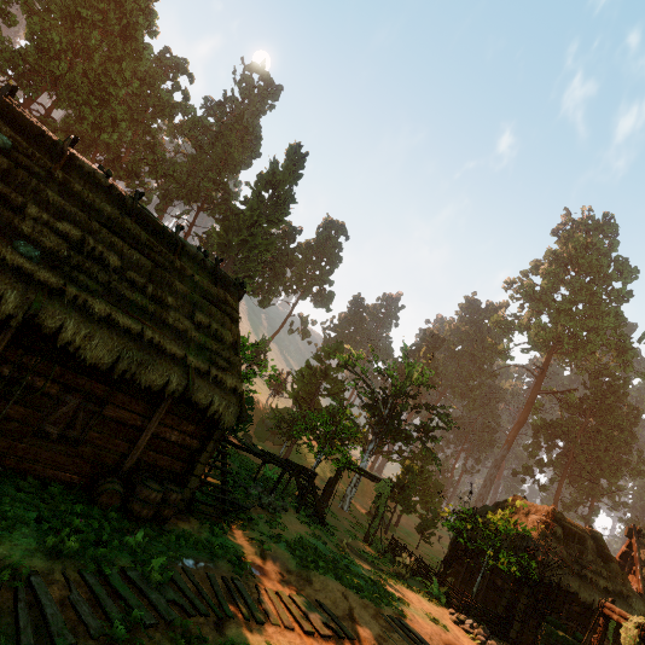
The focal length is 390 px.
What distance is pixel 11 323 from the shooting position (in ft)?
24.6

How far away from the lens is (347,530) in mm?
22237

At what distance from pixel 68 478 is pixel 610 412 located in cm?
6282

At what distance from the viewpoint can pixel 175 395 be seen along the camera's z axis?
10.2 metres

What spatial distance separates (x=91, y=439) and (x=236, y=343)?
5640 mm

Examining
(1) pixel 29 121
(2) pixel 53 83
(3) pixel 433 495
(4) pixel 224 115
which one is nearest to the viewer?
(1) pixel 29 121

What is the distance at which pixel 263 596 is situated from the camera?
9.03 meters

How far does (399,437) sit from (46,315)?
2814 centimetres

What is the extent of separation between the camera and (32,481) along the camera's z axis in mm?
8204

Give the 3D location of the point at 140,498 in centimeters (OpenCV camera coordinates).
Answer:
(-442, 427, 906)

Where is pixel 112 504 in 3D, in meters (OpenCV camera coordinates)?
(-4.98, 4.32, 8.81)

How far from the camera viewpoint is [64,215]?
32.2 feet

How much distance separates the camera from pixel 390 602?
13245mm

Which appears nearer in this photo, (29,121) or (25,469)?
(25,469)

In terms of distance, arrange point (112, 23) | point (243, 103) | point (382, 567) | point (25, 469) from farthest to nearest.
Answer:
point (243, 103) → point (112, 23) → point (382, 567) → point (25, 469)

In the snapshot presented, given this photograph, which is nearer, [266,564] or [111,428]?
[111,428]

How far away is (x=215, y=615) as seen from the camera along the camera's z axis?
23.6 ft

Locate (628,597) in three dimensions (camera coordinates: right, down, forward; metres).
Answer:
(14.10, 12.73, 18.16)

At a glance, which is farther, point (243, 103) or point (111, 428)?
point (243, 103)

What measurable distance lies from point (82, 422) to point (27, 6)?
35.6 m

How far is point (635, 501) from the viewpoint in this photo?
239 feet

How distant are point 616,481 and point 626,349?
57.4ft

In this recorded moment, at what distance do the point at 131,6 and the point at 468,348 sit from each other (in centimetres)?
6175
